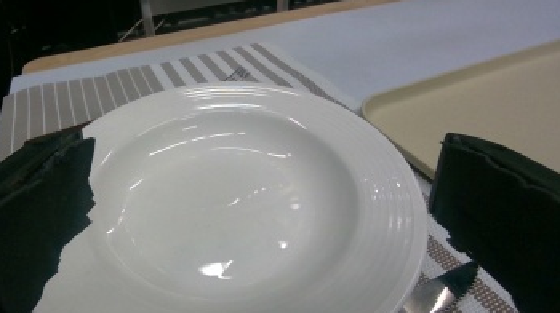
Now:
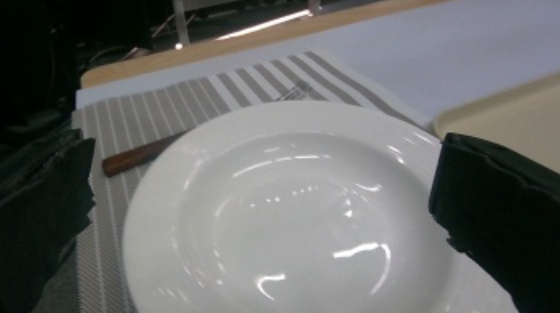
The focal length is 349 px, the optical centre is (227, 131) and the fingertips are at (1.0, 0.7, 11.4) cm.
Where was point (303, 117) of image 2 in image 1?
[230, 97]
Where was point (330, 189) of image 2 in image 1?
[251, 166]
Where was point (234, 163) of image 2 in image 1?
[153, 142]
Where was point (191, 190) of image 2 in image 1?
[106, 168]
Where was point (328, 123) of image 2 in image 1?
[255, 102]
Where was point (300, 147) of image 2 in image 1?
[224, 126]
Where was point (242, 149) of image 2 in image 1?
[165, 127]
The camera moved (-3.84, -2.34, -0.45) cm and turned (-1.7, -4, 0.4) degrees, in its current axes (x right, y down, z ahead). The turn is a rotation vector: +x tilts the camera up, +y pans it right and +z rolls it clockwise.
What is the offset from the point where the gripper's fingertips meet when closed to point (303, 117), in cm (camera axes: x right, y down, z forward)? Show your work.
In image 1: (230, 97)
Lens distortion: small
With the camera's turn undone = (230, 97) rotated by (1.7, 4, -0.4) degrees = (254, 86)
Disparity in x = 254 − 303 = -49 px
Pixels from centre = 254 − 227 = 27 px
Depth = (focal length × move right − pixels from centre × move ahead) / disparity = (349 × (-3.84) − 27 × (-0.45)) / (-49) = (-1340.16 − (-12.15)) / (-49) = -1328.01 / (-49) = 27.1 cm
Right of the camera = (x − centre x) × depth / focal length = (303 − 227) × 27.1 / 349 = 5.9 cm
Down from the camera = (y − centre y) × depth / focal length = (117 − 131) × 27.1 / 349 = -1.1 cm
From the fingertips = (right, down, depth) − fingertips = (5.9, -1.1, 27.1) − (1.0, 0.7, 11.4) = (4.9, -1.8, 15.7) cm
Would the fingertips close on that exact spot? no
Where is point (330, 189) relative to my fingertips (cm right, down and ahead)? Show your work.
In image 1: (251, 166)
Lens distortion: small
With the camera's turn undone = (251, 166) rotated by (1.7, 4, -0.4) degrees = (276, 156)
Disparity in x = 276 − 330 = -54 px
Pixels from centre = 276 − 227 = 49 px
Depth = (focal length × move right − pixels from centre × move ahead) / disparity = (349 × (-3.84) − 49 × (-0.45)) / (-54) = (-1340.16 − (-22.05)) / (-54) = -1318.11 / (-54) = 24.4 cm
Right of the camera = (x − centre x) × depth / focal length = (330 − 227) × 24.4 / 349 = 7.2 cm
Down from the camera = (y − centre y) × depth / focal length = (189 − 131) × 24.4 / 349 = 4.1 cm
From the fingertips = (right, down, depth) − fingertips = (7.2, 4.1, 24.4) − (1.0, 0.7, 11.4) = (6.2, 3.4, 13.0) cm
Would the fingertips close on that exact spot? no
